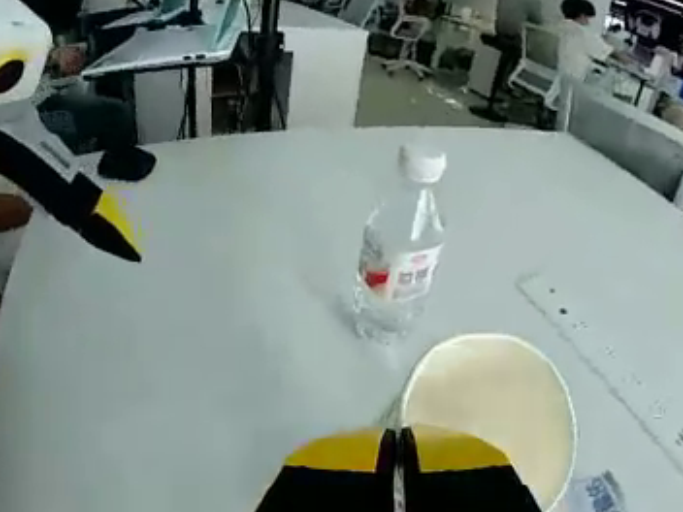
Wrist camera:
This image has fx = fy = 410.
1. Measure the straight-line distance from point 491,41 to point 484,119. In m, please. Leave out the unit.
0.80
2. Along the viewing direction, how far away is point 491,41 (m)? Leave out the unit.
3.18
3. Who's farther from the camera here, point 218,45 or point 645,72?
point 645,72
